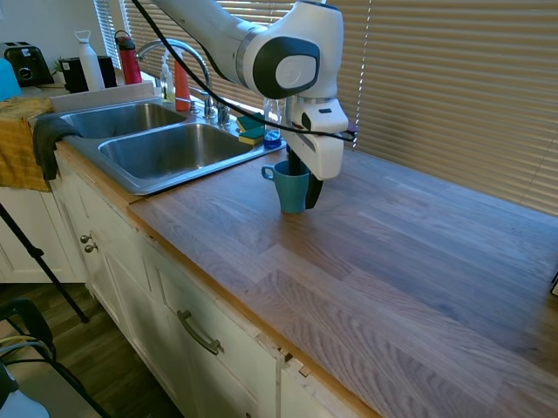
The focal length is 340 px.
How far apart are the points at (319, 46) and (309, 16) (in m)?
0.04
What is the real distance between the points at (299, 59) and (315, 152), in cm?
15.1
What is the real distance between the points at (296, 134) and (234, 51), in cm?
19.4
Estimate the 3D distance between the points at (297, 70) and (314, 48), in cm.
3.9
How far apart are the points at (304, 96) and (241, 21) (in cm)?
14.5
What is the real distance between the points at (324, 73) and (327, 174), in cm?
15.6
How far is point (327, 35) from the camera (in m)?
0.49
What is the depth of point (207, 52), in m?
0.54
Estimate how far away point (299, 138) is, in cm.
62.3
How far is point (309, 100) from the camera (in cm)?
54.7
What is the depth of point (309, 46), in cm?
47.2
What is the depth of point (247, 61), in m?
0.47
